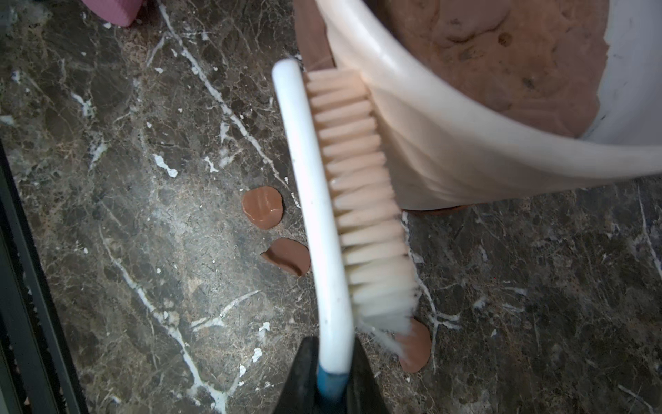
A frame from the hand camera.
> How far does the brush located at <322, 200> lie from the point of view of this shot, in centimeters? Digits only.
6.3
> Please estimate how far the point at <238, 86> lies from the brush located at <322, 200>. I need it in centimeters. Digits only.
23.0
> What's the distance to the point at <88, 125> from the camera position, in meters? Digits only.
0.231
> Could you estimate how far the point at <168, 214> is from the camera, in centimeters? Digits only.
22.8
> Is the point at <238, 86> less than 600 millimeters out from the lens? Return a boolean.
True
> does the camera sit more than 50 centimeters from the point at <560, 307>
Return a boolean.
False
